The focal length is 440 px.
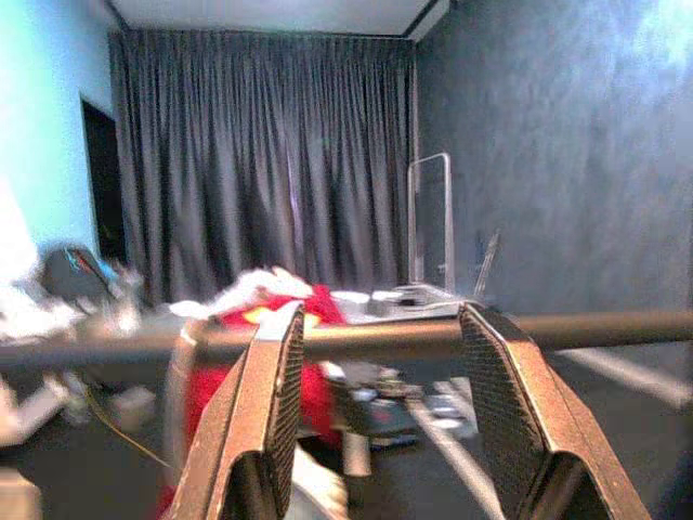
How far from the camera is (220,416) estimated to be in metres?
0.07

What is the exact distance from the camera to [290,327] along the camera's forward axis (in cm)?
9.0

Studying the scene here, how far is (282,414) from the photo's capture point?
73mm

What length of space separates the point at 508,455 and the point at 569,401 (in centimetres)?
1.6

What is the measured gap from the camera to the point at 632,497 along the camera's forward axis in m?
0.06

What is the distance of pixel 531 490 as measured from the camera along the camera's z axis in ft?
0.23

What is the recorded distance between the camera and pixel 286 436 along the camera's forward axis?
74 millimetres

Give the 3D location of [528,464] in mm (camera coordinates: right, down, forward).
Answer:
(30, 34, 72)

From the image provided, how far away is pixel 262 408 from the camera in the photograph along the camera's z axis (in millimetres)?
72

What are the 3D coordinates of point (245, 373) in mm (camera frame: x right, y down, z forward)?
(-18, 22, 80)

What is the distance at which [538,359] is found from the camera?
80 millimetres

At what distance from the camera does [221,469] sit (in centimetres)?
6.6

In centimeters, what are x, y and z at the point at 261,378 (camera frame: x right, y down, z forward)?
(-1.5, 2.2, 7.8)
